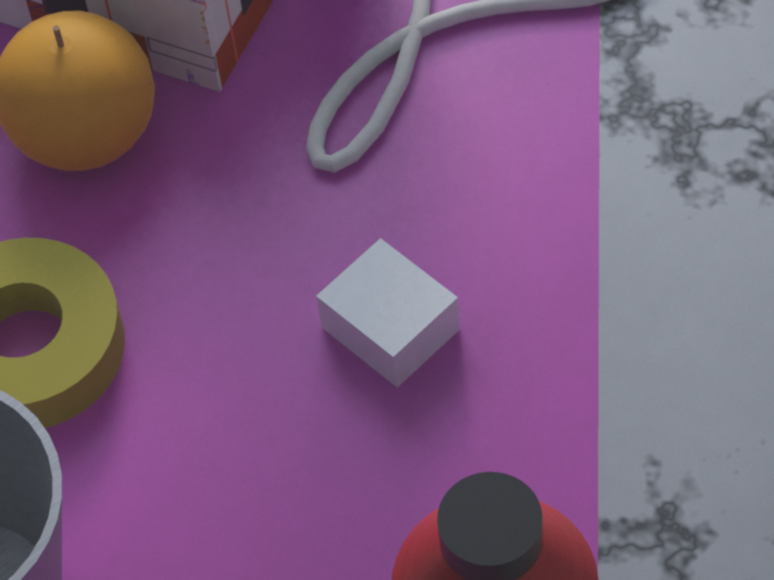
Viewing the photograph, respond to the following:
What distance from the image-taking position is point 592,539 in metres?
0.859

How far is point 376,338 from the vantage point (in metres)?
0.884

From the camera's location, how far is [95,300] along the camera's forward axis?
90.3 centimetres

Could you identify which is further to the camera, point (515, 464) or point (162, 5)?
point (162, 5)

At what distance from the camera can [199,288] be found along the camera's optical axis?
0.926 metres

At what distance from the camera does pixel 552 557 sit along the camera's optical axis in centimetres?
72.6

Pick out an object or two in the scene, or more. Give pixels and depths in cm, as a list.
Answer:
- block [388, 312]: 88.9 cm

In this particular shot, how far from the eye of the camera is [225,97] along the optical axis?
3.193 ft

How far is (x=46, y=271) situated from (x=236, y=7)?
131 millimetres

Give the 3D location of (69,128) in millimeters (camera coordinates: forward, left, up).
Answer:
(919, 117, 60)

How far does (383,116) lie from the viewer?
95.5 cm

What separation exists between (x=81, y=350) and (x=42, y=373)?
0.052 feet

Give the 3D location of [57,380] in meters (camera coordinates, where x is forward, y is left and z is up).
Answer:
(0.886, 0.117, -0.032)

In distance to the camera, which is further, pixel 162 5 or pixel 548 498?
pixel 162 5

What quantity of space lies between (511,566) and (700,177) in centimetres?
27.4

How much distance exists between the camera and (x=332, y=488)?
0.877 m

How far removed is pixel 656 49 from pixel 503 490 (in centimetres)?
30.6
